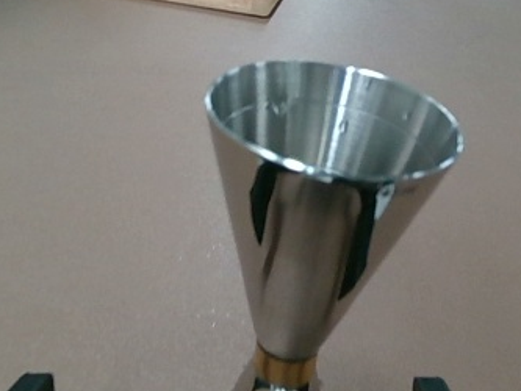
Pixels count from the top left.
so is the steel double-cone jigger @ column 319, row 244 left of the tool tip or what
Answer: no
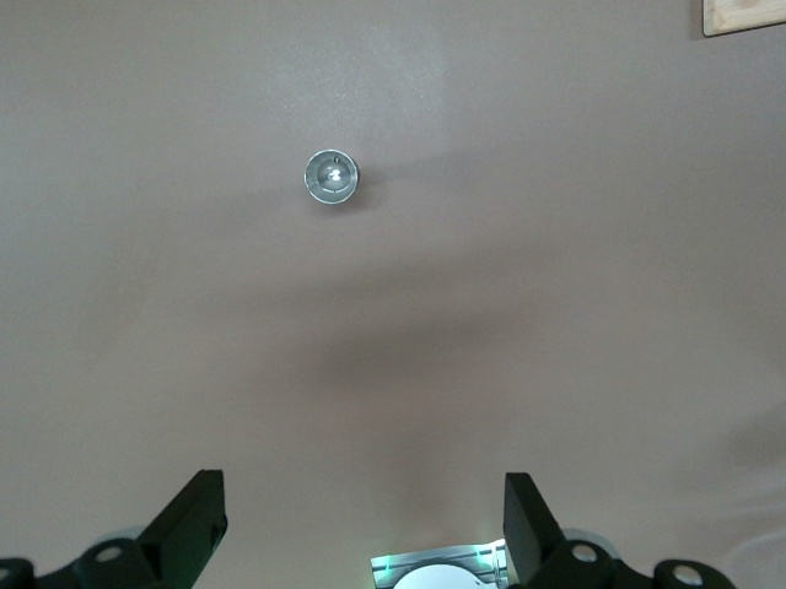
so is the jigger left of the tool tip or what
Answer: yes
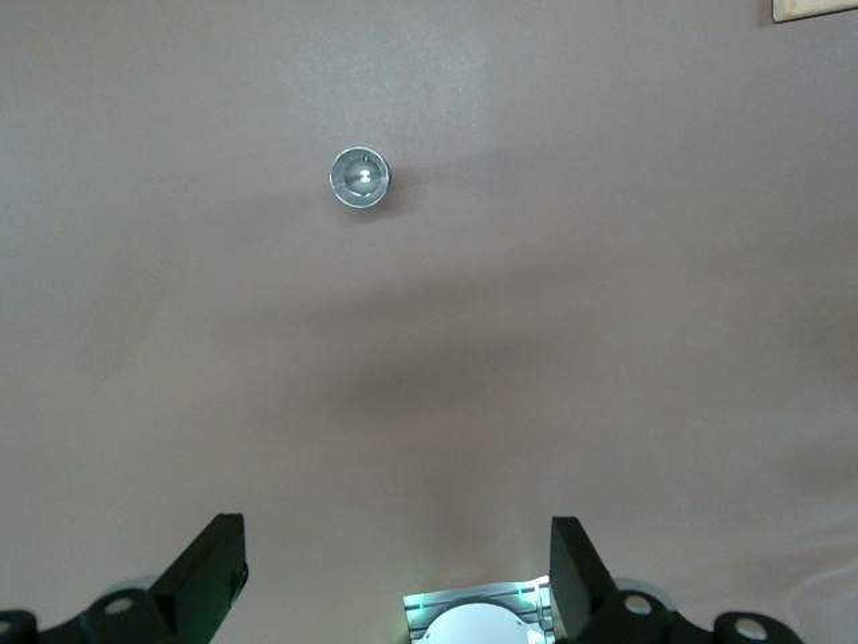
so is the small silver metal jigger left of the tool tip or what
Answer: yes
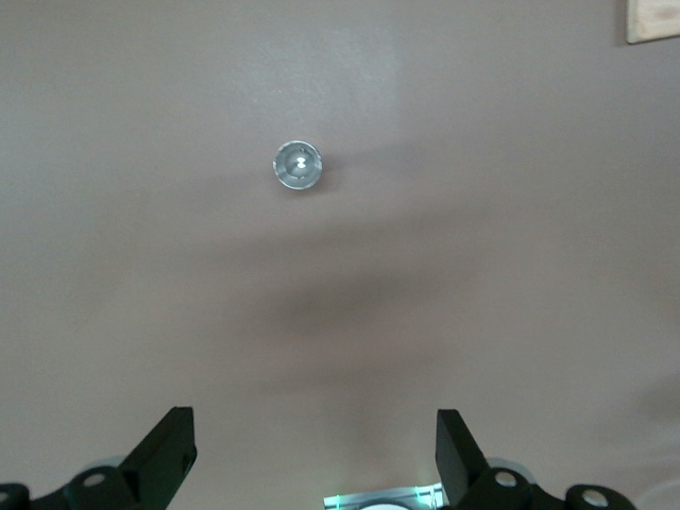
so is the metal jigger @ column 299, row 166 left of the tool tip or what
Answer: yes
